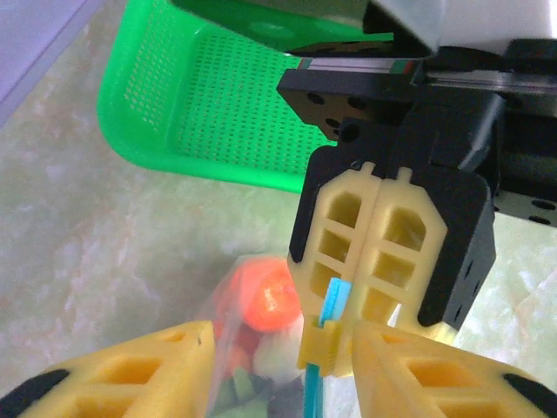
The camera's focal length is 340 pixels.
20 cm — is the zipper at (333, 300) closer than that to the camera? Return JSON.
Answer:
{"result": true}
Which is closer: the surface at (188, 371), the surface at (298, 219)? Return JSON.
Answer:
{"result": "surface at (188, 371)"}
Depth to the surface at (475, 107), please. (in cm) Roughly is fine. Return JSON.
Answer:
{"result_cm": 8}
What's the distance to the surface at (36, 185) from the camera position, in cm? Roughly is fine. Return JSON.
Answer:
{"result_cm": 39}
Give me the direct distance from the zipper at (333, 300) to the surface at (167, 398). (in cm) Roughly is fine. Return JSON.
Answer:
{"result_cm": 5}
